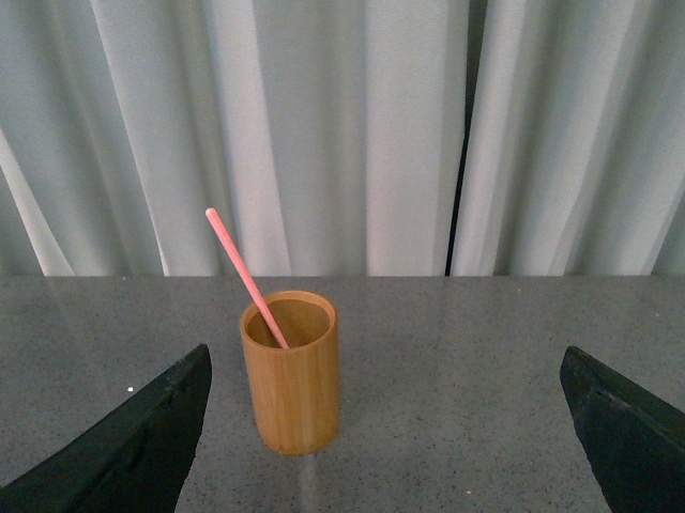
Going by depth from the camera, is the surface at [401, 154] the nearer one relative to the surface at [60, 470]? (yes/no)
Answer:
No.
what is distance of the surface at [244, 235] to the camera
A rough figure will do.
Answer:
Approximately 63 cm.
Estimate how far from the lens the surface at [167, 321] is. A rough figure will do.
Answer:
Approximately 56 cm.
